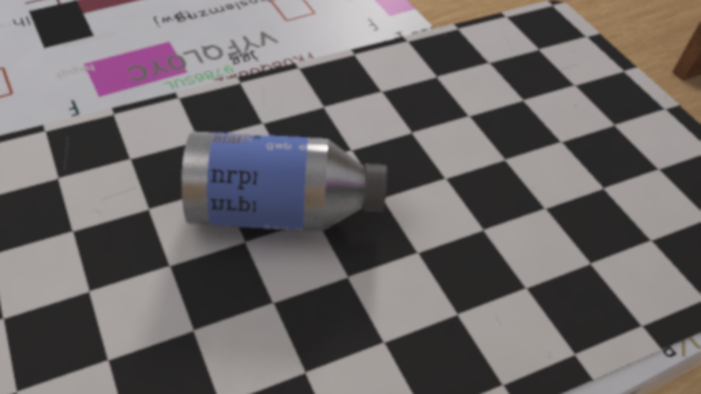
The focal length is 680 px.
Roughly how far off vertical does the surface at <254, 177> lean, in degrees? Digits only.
52
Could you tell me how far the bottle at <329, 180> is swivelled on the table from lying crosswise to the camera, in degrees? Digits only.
1
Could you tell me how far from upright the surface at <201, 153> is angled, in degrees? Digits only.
79
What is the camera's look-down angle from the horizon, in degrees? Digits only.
49
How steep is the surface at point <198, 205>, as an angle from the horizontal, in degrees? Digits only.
76
